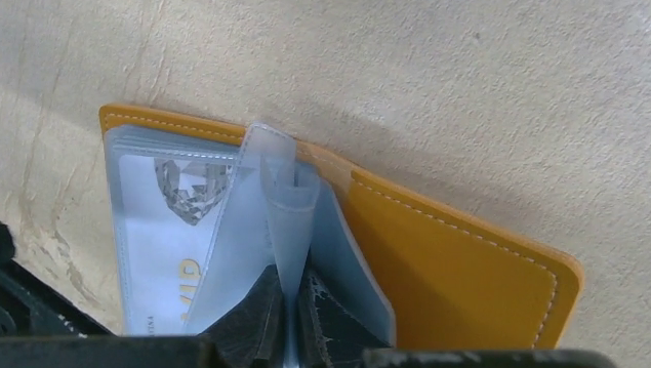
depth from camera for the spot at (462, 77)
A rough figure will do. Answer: roughly 113 mm
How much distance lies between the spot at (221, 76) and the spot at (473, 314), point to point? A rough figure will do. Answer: roughly 100 mm
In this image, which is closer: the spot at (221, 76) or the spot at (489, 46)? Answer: the spot at (489, 46)
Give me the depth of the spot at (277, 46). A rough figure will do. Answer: roughly 130 mm
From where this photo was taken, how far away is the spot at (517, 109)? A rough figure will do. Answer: roughly 110 mm
